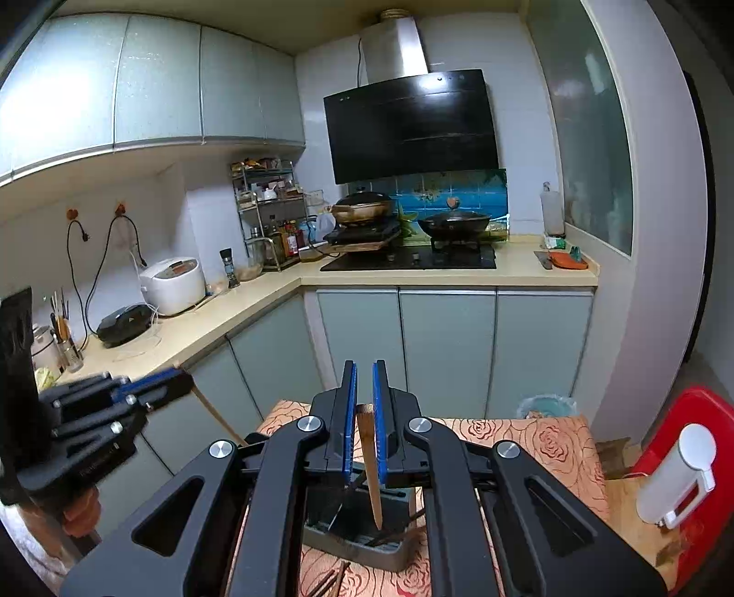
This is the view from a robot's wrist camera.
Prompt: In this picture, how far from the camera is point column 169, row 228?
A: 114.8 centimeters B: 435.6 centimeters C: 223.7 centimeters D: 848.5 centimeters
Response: A: 114.8 centimeters

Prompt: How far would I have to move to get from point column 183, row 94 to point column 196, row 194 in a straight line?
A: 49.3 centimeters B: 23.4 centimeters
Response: A: 49.3 centimeters

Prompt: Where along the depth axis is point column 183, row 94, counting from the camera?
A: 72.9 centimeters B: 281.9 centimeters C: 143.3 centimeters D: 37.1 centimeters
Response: A: 72.9 centimeters

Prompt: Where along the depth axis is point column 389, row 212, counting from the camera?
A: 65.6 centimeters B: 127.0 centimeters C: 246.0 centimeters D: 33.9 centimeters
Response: B: 127.0 centimeters

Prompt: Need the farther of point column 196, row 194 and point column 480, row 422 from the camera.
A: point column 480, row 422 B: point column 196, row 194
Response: B: point column 196, row 194

